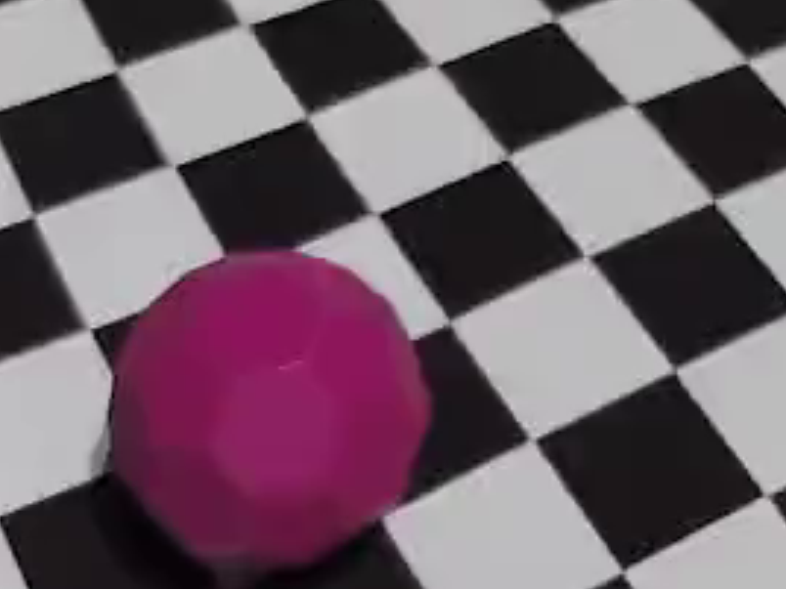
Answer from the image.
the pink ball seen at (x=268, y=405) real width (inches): 1.3
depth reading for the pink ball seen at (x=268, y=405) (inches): 6.2
